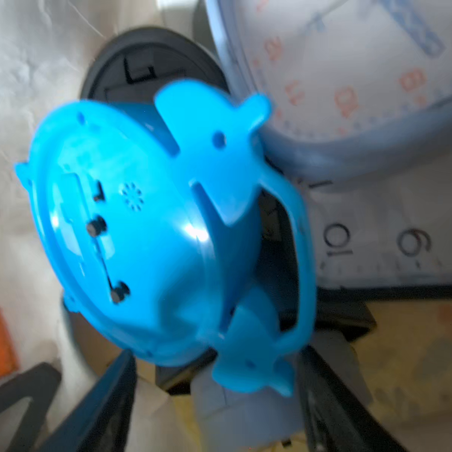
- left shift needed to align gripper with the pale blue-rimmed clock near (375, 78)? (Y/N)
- N
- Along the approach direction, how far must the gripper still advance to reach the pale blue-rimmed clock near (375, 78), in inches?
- Approx. 0.9 inches.
